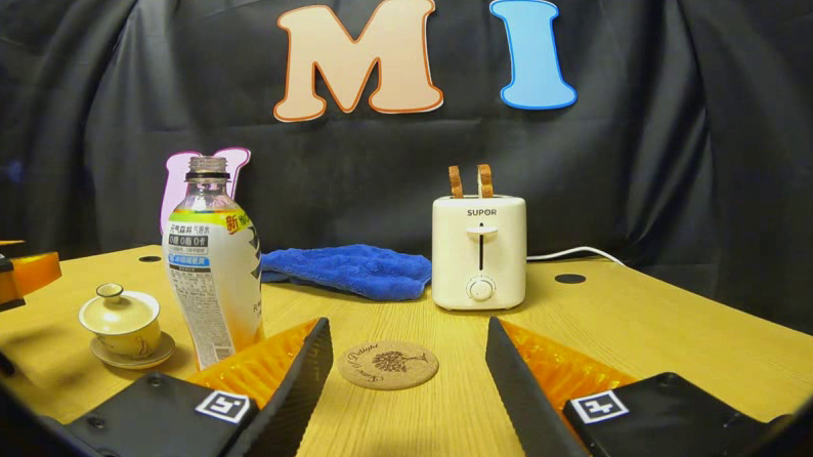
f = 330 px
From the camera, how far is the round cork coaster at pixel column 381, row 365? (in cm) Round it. approx. 29 centimetres
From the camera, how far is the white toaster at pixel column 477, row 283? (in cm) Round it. approx. 42 centimetres
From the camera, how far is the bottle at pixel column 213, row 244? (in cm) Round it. approx. 17 centimetres
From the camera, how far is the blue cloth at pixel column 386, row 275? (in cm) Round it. approx. 53 centimetres
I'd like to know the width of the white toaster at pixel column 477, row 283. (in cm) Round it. approx. 13 centimetres
